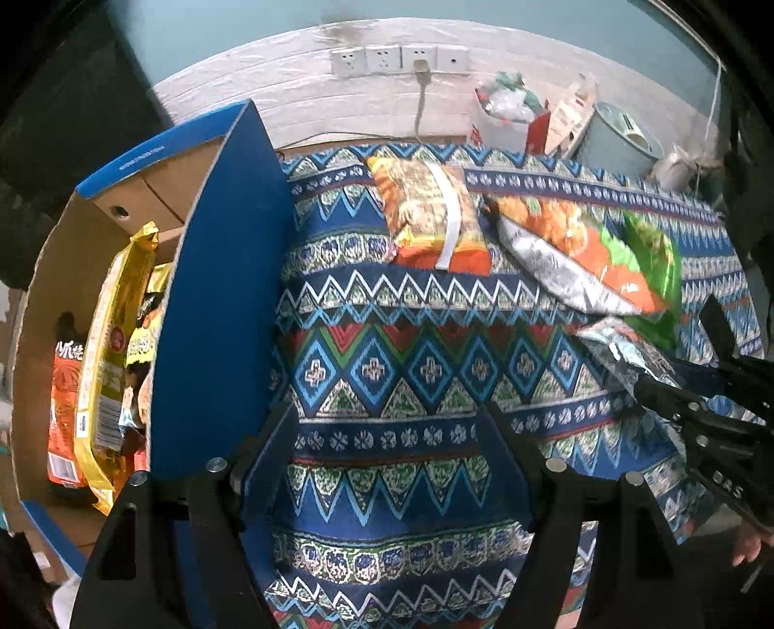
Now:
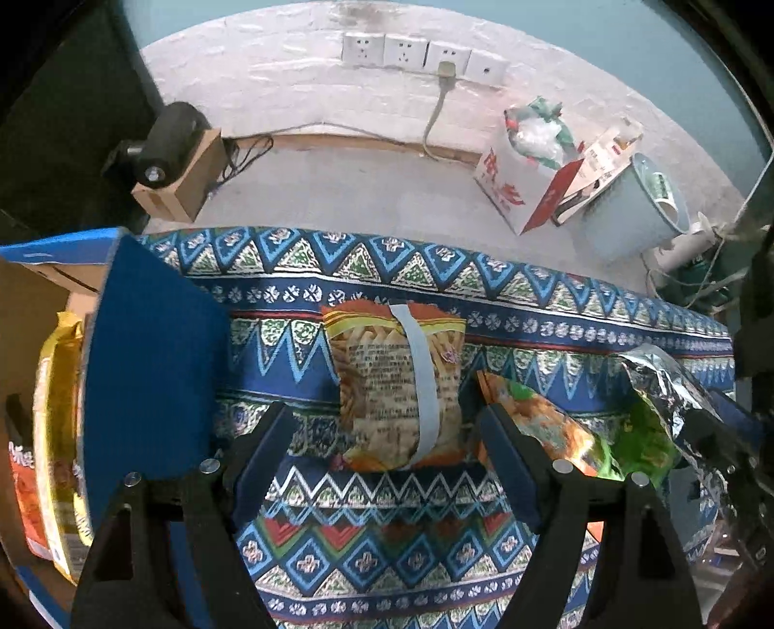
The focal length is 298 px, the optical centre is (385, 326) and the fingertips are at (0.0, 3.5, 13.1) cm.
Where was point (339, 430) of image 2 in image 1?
[389, 242]
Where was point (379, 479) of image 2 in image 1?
[427, 281]
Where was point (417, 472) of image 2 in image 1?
[458, 277]
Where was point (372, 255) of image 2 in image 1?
[392, 150]
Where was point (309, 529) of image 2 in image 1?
[372, 327]
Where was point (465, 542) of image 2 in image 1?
[521, 352]
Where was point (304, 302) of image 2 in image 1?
[352, 176]
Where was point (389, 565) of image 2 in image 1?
[454, 374]
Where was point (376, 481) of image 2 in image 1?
[425, 283]
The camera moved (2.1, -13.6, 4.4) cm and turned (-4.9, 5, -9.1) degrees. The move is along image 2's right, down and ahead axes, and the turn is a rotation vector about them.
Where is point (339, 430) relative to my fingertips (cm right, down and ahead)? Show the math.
Same point in image 1: (389, 242)
Lens distortion: small
With the camera's turn undone = (389, 242) rotated by (4.9, -5, 9.1) degrees = (379, 213)
Disparity in y = 213 - 430 = -217 px
Pixels from centre = 213 - 326 = -113 px
Depth = (focal length · move down - pixels from centre · move ahead) / disparity = (298 · (-13.6) - (-113) · 4.4) / (-217) = (-4052.8 - (-497.2)) / (-217) = -3555.6 / (-217) = 16.4 cm
Right of the camera ≈ -2.7 cm
Down from the camera ≈ 6.1 cm
From the fingertips = (right, down, depth) - fingertips = (-2.7, 6.1, 16.4) - (0.0, 3.5, 13.1) = (-2.7, 2.6, 3.3) cm
Between the fingers? no
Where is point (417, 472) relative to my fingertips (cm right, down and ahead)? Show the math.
Same point in image 1: (458, 277)
Lens distortion: too large to triangulate
Depth by eye ≈ 16.7 cm
Right of the camera ≈ 2.0 cm
Down from the camera ≈ 9.1 cm
From the fingertips = (right, down, depth) - fingertips = (2.0, 9.1, 16.7) - (0.0, 3.5, 13.1) = (2.0, 5.6, 3.6) cm
Between the fingers? no
